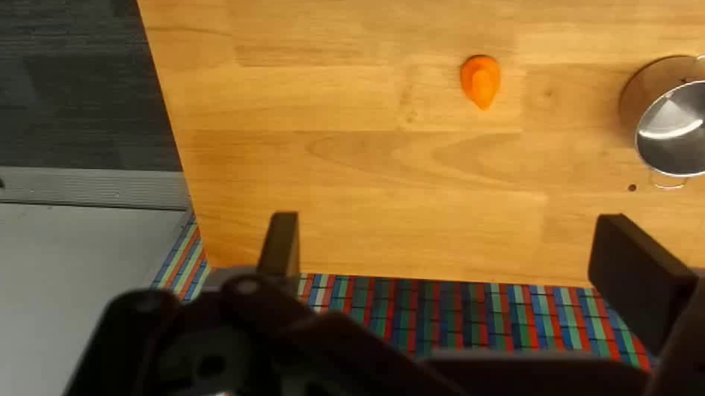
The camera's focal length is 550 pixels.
Locate the duck and estimate the distance from the camera (centimeters).

(480,82), 52.1 cm

Point to the bowl.

(694,128)

